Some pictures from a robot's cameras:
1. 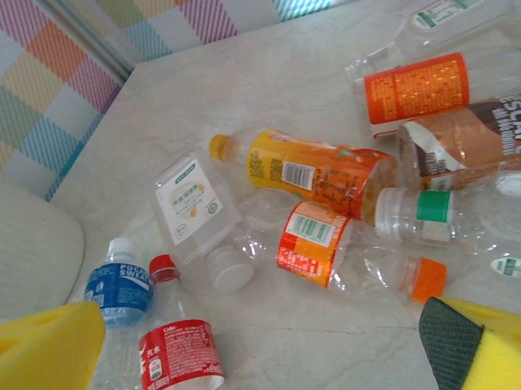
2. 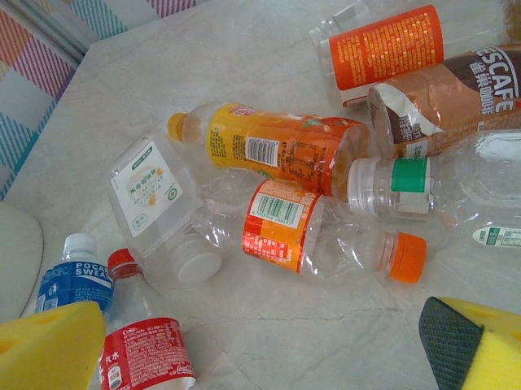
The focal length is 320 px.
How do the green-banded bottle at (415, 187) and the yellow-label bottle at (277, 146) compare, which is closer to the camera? the green-banded bottle
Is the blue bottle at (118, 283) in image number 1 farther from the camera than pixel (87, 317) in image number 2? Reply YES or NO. YES
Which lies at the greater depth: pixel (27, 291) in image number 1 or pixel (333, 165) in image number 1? pixel (27, 291) in image number 1
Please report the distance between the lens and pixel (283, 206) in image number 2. 205 mm
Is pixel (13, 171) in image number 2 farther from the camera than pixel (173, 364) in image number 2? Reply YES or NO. YES
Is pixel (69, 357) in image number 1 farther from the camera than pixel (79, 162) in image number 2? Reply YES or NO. NO
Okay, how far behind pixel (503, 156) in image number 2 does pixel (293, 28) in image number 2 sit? 214 mm
